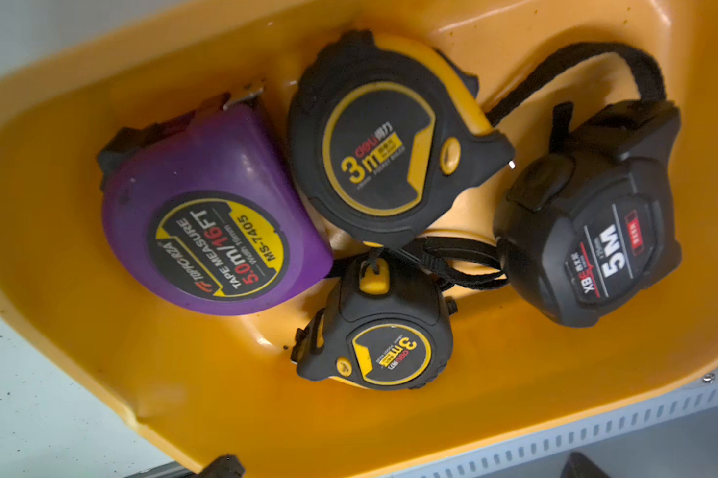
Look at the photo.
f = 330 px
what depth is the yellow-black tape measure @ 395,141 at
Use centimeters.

10.3

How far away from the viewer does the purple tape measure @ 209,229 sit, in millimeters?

110

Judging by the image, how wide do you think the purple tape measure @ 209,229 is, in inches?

2.5

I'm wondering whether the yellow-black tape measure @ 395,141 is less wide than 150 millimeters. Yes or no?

yes

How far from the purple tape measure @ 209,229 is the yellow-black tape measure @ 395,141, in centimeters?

6.7

